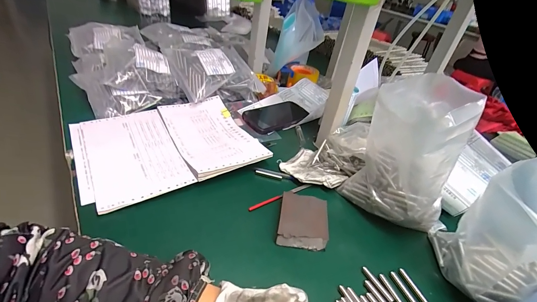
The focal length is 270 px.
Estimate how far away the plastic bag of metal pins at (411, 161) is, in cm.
39.1
